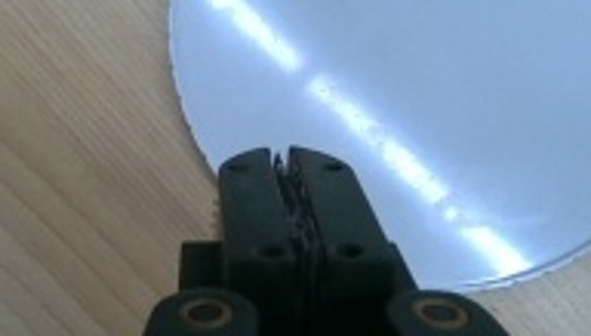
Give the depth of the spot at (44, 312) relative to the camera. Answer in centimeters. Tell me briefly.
The camera is separated from the spot at (44, 312) by 21 centimetres.
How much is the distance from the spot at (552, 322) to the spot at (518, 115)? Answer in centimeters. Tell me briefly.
Measured point to point, the spot at (552, 322) and the spot at (518, 115) are 7 centimetres apart.
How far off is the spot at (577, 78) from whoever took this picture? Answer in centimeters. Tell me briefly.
The camera is separated from the spot at (577, 78) by 22 centimetres.
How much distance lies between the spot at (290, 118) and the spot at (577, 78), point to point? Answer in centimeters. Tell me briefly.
The distance of the spot at (290, 118) from the spot at (577, 78) is about 9 centimetres.
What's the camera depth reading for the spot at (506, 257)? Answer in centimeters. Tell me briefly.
The range from the camera to the spot at (506, 257) is 21 centimetres.
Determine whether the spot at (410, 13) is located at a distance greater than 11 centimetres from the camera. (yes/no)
yes
